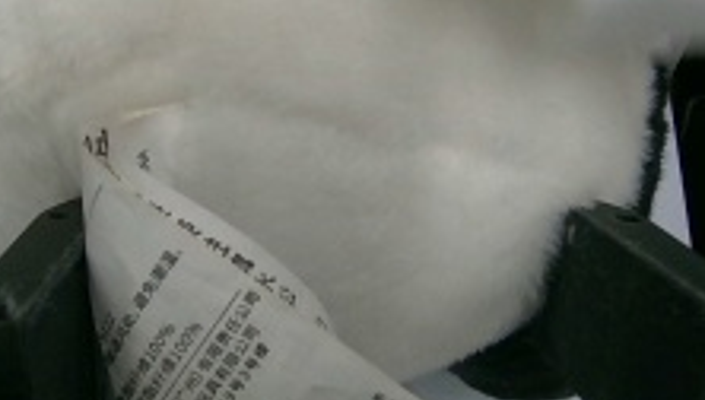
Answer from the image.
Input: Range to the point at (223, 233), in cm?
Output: Approximately 7.7 centimetres.
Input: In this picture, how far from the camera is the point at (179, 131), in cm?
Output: Roughly 9.4 centimetres from the viewpoint.
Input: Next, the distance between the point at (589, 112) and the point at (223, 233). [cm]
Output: Close to 6.5 centimetres.
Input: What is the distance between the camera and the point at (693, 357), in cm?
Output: That's 7.4 centimetres.
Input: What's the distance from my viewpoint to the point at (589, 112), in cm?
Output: Around 11.2 centimetres.
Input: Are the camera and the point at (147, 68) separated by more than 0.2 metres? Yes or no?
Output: no
